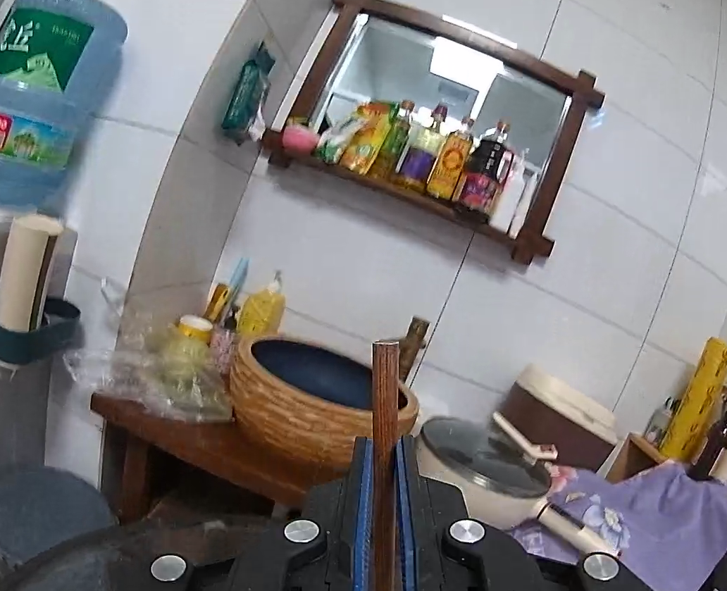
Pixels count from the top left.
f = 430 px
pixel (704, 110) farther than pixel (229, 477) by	315 millimeters
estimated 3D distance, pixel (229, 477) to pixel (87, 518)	351 millimeters
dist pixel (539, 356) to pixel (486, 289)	237 millimeters
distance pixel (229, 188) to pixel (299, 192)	185 millimeters
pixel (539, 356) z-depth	1083 millimeters
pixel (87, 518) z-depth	644 millimeters
